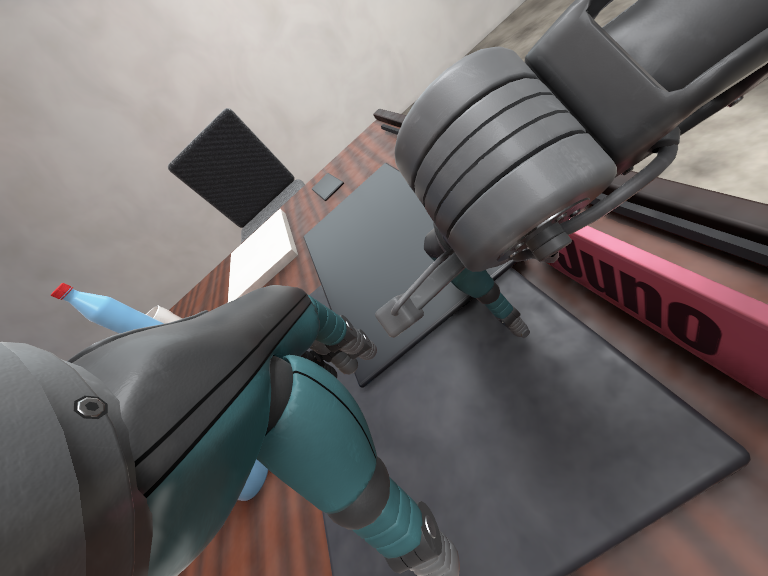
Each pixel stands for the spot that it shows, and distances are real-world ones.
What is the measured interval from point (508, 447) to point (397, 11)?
3.383 metres

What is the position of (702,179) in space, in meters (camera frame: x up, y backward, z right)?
(0.372, -1.071, 1.093)

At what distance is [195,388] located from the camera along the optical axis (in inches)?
2.35

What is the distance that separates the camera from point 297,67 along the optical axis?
8.438ft

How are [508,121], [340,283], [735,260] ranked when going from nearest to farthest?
[508,121] < [735,260] < [340,283]

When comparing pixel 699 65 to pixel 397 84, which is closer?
pixel 699 65

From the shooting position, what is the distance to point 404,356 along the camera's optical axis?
39.5cm

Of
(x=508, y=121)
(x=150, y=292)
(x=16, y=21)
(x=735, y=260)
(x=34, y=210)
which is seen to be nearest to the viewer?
(x=508, y=121)

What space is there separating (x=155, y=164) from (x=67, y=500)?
10.897 feet

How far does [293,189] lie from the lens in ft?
6.015

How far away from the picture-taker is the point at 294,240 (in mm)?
845

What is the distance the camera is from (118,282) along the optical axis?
2961 mm

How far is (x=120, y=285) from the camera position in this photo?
298.1cm

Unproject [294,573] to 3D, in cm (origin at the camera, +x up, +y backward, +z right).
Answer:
(-30.4, -33.3, -9.5)

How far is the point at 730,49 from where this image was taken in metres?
0.113

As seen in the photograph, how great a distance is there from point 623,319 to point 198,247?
11.316ft

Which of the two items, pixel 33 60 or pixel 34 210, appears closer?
pixel 33 60

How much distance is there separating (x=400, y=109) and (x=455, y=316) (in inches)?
125.00

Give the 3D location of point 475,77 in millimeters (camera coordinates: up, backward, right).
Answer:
(79, -118, 34)

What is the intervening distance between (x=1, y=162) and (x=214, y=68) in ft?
5.471

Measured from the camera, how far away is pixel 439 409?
0.329m

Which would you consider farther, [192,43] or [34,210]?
[34,210]

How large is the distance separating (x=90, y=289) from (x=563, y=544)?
3.929m
